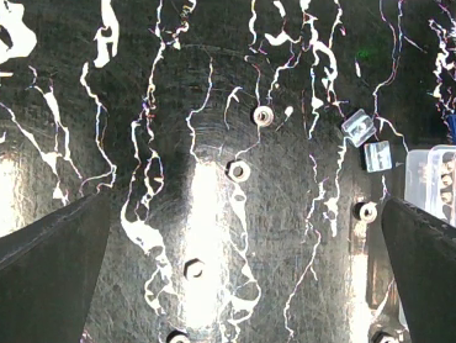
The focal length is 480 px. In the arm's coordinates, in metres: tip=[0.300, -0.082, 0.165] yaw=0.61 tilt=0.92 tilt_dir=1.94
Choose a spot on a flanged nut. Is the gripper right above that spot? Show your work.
Flanged nut: pixel (238, 169)
Going straight down, the gripper lands at: (171, 181)
Gap right in the image ≈ 0.043 m
Gap up in the image ≈ 0.007 m
Image right, in the arm's axes = (cos(yaw), sin(yaw)) = (cos(0.61), sin(0.61)) = (0.820, 0.573)
Image up, in the arm's axes = (-sin(yaw), cos(yaw)) = (-0.573, 0.820)
Move = gap right * image right + gap up * image up = 0.043 * (0.820, 0.573) + 0.007 * (-0.573, 0.820) = (0.031, 0.030) m
Target = tip + move = (0.300, -0.082) + (0.031, 0.030) = (0.331, -0.052) m
Length of the move = sqrt(0.031^2 + 0.030^2) = 0.043 m
Lined up (within 0.02 m)? 0.043 >= 0.02, so no
